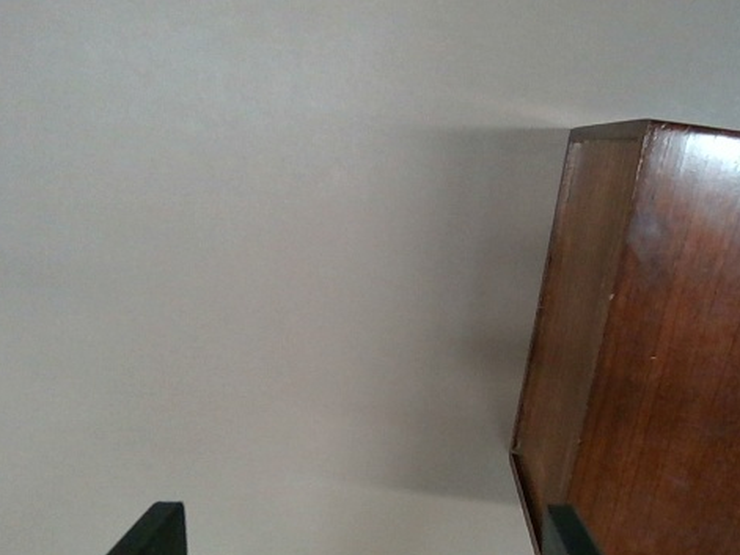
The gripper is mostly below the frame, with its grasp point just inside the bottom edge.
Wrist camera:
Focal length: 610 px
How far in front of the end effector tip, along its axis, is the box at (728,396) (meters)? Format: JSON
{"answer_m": 0.250}
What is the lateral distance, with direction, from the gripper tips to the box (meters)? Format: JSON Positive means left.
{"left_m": -0.233}
